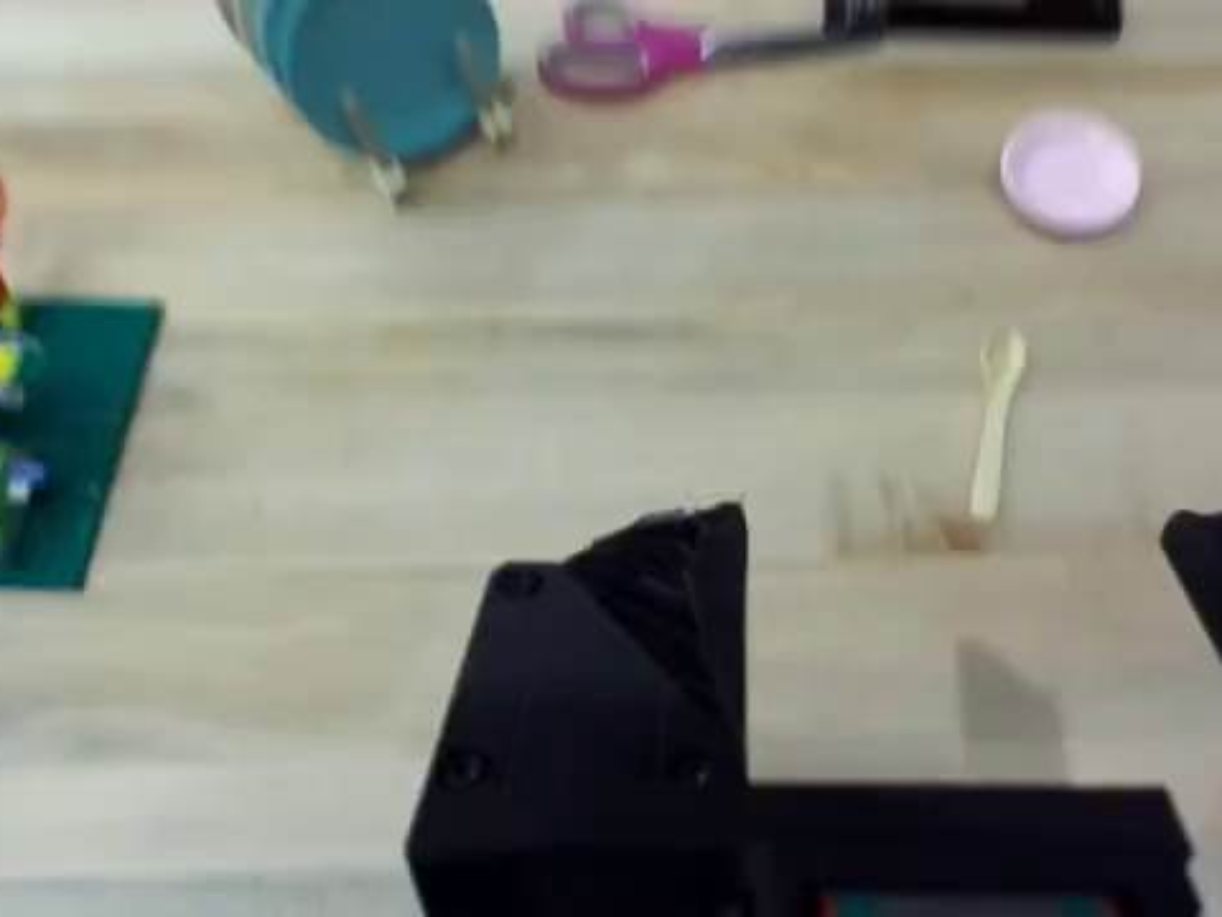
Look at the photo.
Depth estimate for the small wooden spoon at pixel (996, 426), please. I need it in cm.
48.0cm
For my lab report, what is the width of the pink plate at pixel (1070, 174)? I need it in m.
0.082m
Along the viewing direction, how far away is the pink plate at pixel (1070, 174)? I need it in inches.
20.9in
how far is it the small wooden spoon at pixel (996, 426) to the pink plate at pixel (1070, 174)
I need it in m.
0.165m
